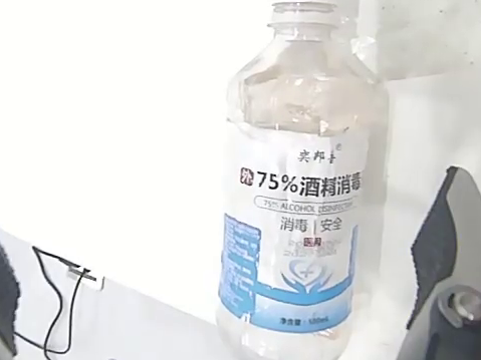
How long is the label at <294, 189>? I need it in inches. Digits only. 3.5
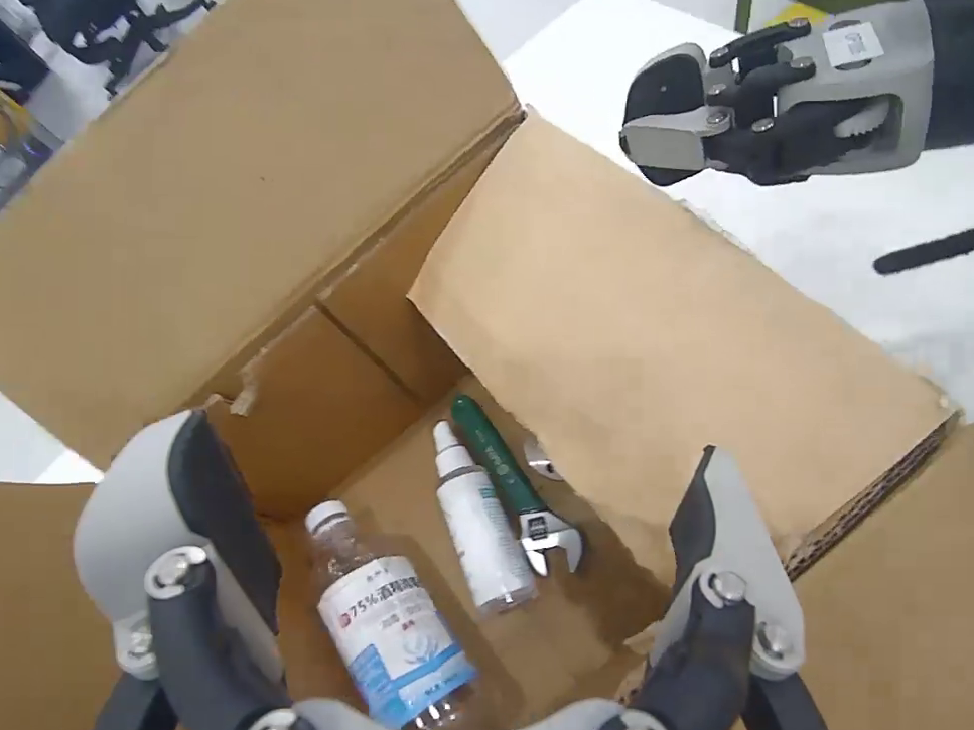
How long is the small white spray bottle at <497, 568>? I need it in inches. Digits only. 5.4
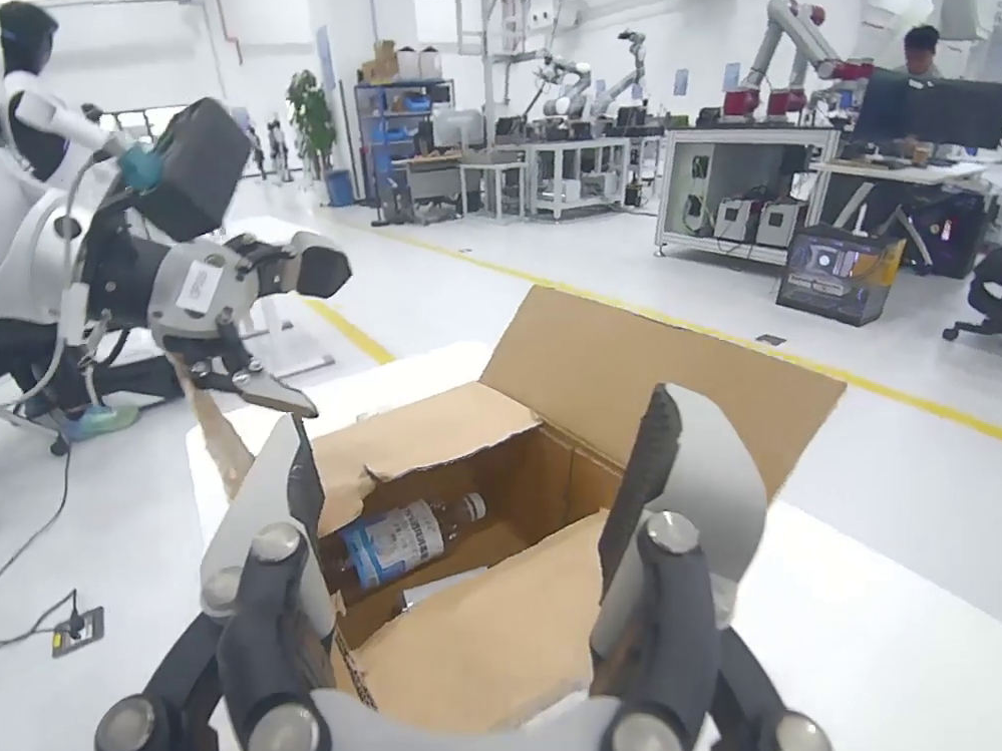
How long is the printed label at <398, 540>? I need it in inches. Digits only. 3.5
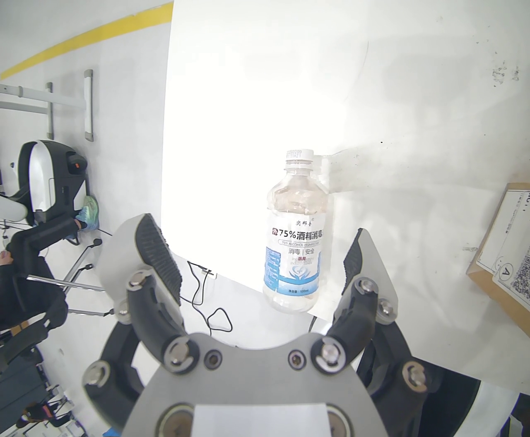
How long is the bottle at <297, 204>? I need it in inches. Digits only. 6.8
